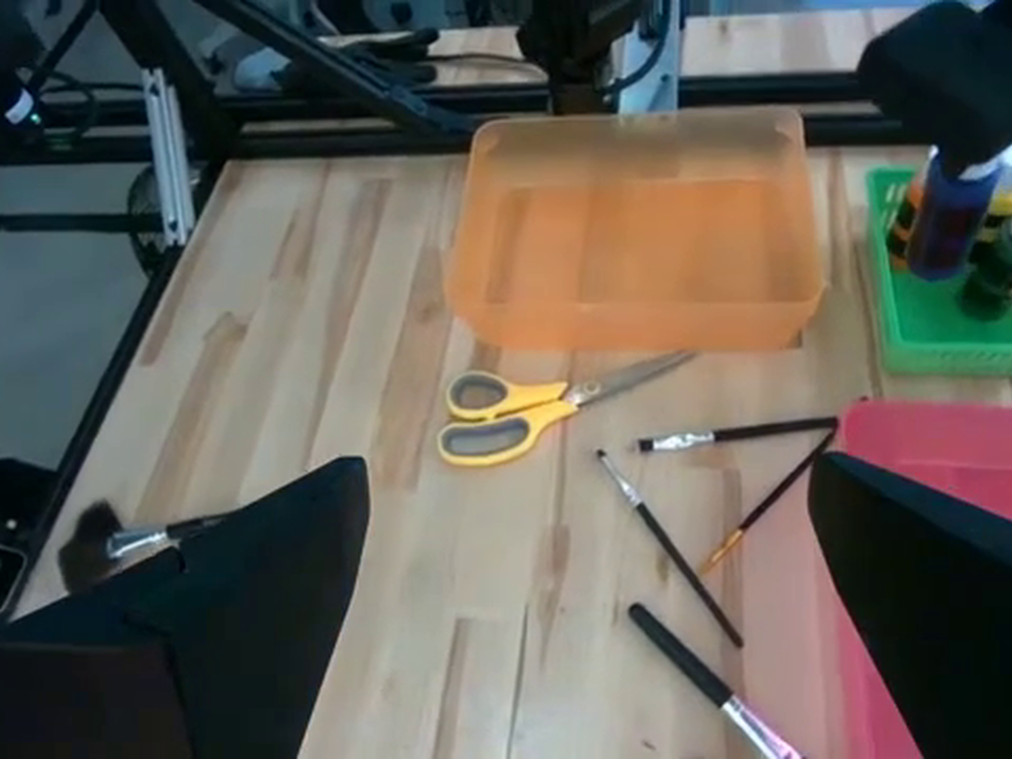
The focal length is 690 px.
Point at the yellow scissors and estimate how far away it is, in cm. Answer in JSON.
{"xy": [504, 412], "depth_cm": 49.4}
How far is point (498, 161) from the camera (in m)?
0.580
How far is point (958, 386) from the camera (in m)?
0.461
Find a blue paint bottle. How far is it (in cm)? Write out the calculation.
Pixel: (958, 186)
Edge pixels: (919, 208), (980, 224)
Apparent span = √((980 - 919)² + (224 - 208)²) = 63 px
True span ≈ 3.2 cm
Distance from the camera = focal length · true span / apparent span = 690 · 3.2 / 63 = 35.0 cm
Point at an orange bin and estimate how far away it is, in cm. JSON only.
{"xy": [635, 235], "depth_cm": 56.6}
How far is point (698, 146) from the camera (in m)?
0.563
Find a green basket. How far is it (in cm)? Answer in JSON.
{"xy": [935, 327], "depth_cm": 48.4}
